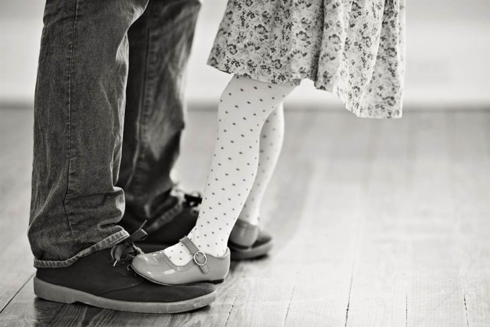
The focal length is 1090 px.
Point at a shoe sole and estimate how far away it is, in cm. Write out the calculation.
Position in the image: (116, 304)
Edges: (34, 292), (209, 304)
Size in pixels = sqrt((209 - 34)^2 + (304 - 292)^2) = 175 px
Real size: about 28.9 cm
Depth = focal length * real size / size in pixels = 1090 * 28.9 / 175 = 180.0 cm
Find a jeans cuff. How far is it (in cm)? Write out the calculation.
Position in the image: (84, 252)
Edges: (35, 267), (129, 234)
Size in pixels = sqrt((129 - 35)^2 + (267 - 234)^2) = 100 px
Real size: about 16.5 cm
Depth = focal length * real size / size in pixels = 1090 * 16.5 / 100 = 179.8 cm
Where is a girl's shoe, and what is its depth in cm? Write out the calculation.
Position in the image: (184, 272)
Edges: (133, 267), (229, 266)
Size in pixels = sqrt((229 - 133)^2 + (267 - 266)^2) = 96 px
Real size: about 16.1 cm
Depth = focal length * real size / size in pixels = 1090 * 16.1 / 96 = 182.8 cm
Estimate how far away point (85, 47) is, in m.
1.72
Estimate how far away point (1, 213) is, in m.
2.29
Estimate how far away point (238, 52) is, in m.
1.77
